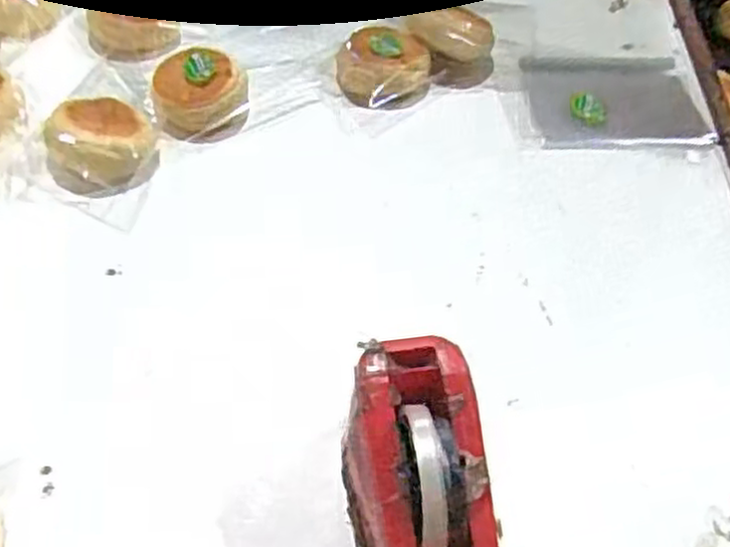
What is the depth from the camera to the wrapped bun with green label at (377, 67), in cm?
77.6
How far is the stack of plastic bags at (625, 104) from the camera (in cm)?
80.4
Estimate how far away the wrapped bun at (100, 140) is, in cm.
66.3
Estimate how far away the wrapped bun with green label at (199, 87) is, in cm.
71.2
